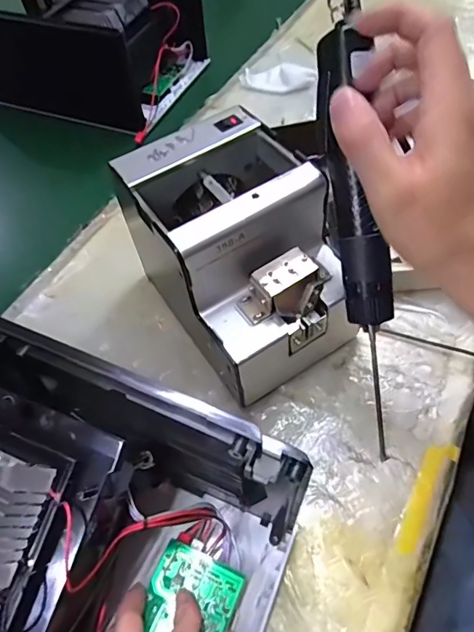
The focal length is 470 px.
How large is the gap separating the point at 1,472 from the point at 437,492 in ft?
0.964

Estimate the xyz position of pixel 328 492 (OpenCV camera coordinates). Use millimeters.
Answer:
(67, 130, 344)

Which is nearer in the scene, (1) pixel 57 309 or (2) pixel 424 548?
(2) pixel 424 548

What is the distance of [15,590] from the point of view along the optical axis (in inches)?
9.44

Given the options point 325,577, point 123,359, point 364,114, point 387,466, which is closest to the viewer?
point 364,114

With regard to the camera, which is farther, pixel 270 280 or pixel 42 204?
pixel 42 204

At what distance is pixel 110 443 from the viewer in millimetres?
259

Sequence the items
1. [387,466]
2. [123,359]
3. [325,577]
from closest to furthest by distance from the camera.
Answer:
1. [325,577]
2. [387,466]
3. [123,359]

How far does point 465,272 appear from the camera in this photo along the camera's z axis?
0.826 feet

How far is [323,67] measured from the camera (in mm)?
311

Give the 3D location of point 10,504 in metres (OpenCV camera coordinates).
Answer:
(-0.115, 0.096, 0.238)

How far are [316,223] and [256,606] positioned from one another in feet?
0.902

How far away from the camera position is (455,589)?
1.497ft

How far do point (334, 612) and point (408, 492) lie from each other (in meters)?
0.096

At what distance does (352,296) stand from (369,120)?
133 millimetres

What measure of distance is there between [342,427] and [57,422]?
219 millimetres

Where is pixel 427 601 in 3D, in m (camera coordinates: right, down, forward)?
(0.184, 0.277, 0.453)

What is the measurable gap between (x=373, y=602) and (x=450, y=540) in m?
0.239

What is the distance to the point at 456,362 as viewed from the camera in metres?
0.398

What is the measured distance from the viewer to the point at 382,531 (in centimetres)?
32.7

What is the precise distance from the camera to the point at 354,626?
0.973 ft

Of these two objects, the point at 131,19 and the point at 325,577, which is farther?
the point at 131,19

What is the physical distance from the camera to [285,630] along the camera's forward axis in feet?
0.977
